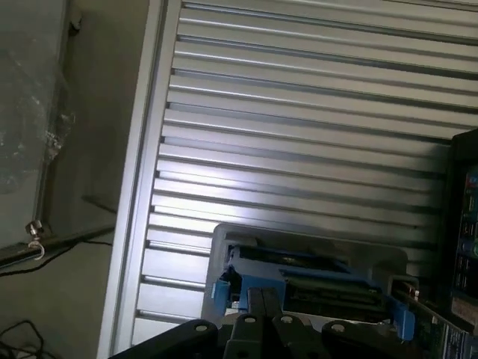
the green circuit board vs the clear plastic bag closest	the green circuit board
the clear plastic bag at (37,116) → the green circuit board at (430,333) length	122.8 cm
